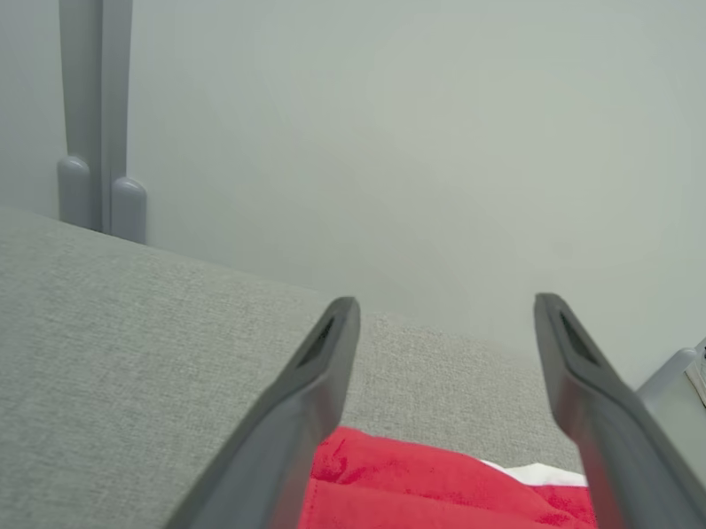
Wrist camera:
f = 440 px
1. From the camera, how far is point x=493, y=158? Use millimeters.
Depth: 536mm.
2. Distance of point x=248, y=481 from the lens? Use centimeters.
Close to 6.9cm.
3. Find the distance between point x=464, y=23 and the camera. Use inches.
Estimated at 18.1in.
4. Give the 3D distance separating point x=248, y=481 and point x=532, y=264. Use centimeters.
61.5cm
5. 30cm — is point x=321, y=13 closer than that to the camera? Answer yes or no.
no
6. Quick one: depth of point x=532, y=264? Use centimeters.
About 61.5cm from the camera.
